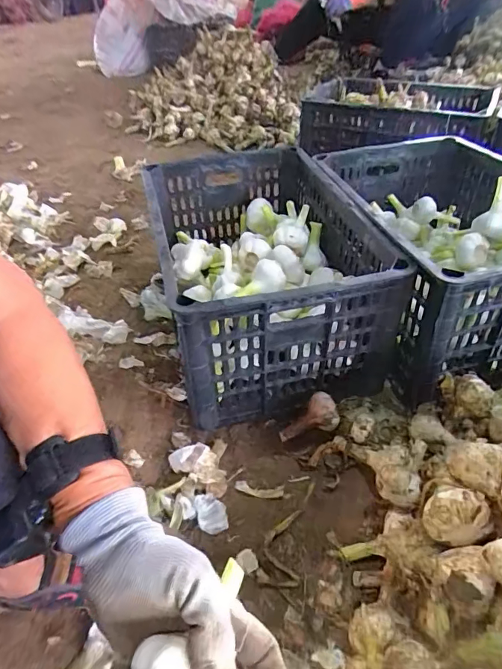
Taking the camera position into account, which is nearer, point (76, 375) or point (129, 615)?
point (129, 615)

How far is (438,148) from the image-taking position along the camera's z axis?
84.3 cm

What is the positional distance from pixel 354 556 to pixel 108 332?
530 mm

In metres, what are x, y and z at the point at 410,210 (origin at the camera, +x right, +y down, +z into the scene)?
(0.326, -0.253, 0.873)

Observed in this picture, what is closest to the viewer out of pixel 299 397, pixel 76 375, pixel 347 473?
pixel 76 375

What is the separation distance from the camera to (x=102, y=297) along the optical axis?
886 mm

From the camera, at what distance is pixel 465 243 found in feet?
2.284

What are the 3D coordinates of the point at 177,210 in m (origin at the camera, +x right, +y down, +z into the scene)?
(-0.149, -0.251, 0.864)

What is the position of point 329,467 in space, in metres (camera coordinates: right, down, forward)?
(0.103, 0.176, 0.563)

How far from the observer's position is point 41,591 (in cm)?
41.4

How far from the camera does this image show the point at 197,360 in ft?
1.706

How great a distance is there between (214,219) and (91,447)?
2.335ft

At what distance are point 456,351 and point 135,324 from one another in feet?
1.826

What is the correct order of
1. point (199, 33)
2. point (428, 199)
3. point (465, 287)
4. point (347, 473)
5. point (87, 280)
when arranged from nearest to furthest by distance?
point (465, 287), point (347, 473), point (428, 199), point (87, 280), point (199, 33)

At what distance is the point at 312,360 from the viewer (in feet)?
1.922

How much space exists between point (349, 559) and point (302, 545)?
0.053 m

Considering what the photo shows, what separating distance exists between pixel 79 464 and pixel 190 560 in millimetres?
98

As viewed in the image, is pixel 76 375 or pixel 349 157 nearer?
pixel 76 375

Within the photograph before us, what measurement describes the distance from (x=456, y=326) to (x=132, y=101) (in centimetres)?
229.7

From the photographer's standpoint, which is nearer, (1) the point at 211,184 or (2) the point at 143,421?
(2) the point at 143,421

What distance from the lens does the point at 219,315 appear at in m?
0.483

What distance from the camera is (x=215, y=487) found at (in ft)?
1.788

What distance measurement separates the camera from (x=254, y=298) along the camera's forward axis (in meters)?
0.480
